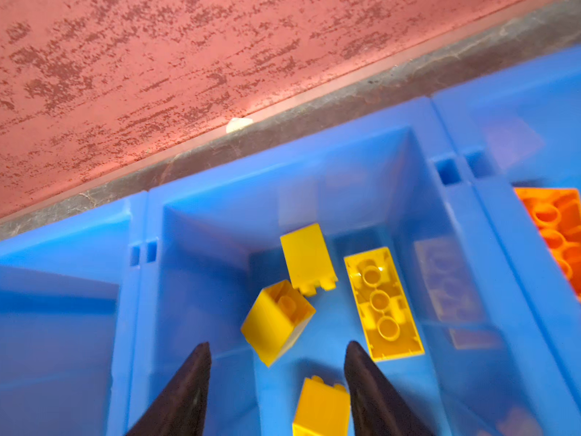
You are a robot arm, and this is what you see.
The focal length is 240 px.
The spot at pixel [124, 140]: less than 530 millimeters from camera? yes
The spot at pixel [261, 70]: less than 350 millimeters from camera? yes
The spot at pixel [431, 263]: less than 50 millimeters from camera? no
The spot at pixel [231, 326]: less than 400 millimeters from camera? yes
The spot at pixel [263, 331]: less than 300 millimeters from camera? yes
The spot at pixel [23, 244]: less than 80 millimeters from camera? no
